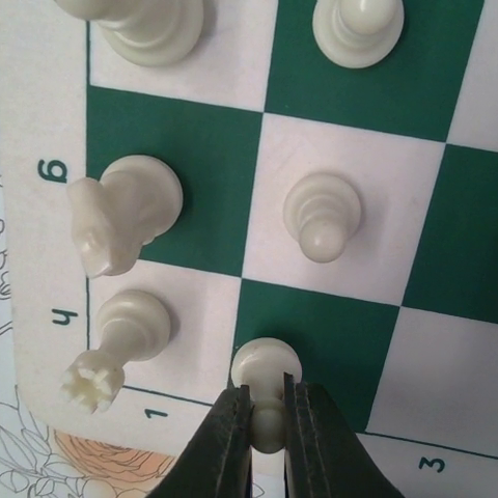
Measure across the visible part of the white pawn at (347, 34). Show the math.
Real size ≈ 1.5 cm
Edges: (314, 34), (399, 34)
Apparent size = 399 - 314 = 85 px
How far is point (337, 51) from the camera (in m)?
0.081
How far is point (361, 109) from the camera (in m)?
0.088
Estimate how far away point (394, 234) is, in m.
0.096
